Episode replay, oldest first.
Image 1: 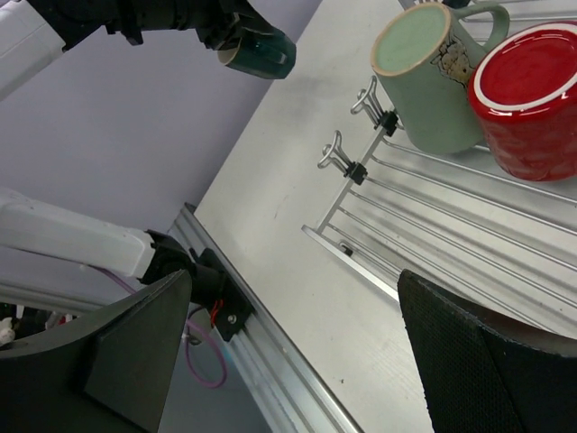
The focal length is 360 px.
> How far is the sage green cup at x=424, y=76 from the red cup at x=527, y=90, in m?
It comes to 0.079 m.
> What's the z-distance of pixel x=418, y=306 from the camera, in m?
Approximately 0.122 m.
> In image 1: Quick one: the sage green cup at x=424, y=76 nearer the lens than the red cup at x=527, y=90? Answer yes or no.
no
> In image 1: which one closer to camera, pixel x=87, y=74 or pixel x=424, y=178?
Pixel x=424, y=178 is closest.
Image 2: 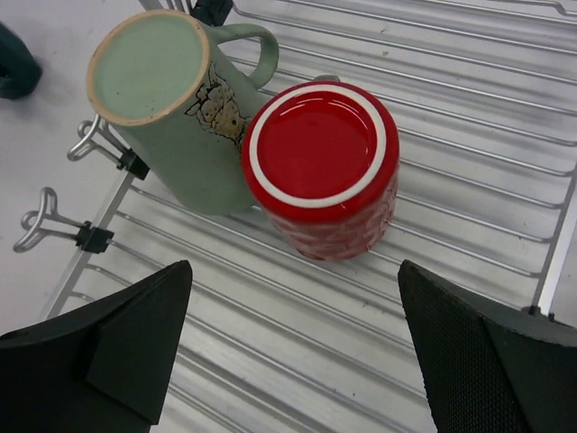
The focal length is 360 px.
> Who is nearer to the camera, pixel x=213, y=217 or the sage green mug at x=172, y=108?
The sage green mug at x=172, y=108, I think.
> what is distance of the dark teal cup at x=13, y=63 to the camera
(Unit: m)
The depth is 0.385 m.
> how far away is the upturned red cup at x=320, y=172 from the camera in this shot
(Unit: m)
It's 0.173 m away.
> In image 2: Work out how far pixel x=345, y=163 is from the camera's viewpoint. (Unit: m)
About 0.172 m from the camera.
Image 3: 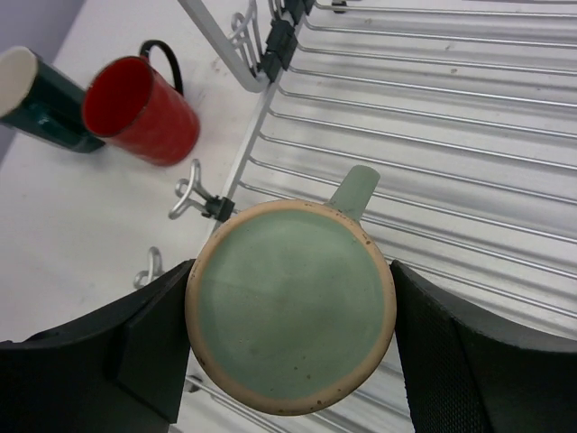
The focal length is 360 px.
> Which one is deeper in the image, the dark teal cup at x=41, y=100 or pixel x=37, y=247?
Farther: pixel x=37, y=247
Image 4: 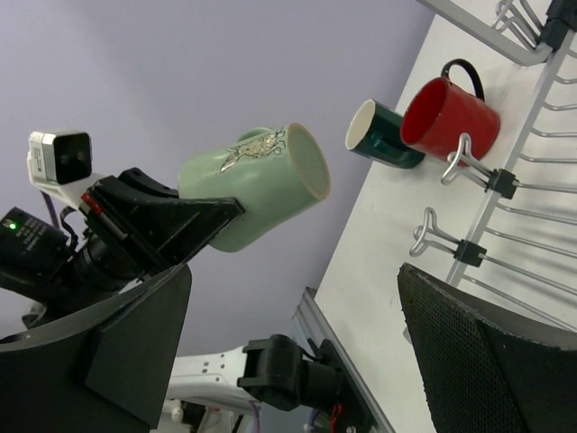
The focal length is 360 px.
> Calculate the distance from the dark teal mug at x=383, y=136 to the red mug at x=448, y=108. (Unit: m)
~0.129 m
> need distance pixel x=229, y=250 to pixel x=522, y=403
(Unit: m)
I'd say 0.279 m.
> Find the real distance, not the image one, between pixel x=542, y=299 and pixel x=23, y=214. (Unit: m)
roughly 0.463 m
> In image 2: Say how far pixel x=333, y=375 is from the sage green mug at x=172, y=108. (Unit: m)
They're about 0.215 m apart.
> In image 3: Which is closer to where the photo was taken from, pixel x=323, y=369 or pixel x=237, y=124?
The closer one is pixel x=323, y=369.
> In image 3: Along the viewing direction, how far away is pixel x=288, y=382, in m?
It's roughly 0.114 m from the lens.
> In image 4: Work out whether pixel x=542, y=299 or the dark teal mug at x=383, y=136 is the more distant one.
The farther one is the dark teal mug at x=383, y=136.
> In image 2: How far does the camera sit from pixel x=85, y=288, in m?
0.335 m, roughly.
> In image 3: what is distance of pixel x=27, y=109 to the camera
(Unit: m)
0.348 m or so.
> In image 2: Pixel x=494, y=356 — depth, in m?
About 0.079 m from the camera.
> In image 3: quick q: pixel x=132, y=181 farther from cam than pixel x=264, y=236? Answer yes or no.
yes
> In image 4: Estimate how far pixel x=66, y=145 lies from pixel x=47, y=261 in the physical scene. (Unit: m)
Roughly 0.106 m.
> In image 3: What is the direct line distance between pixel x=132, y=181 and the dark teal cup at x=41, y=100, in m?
Approximately 0.117 m.
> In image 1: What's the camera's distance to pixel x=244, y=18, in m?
About 0.467 m from the camera.
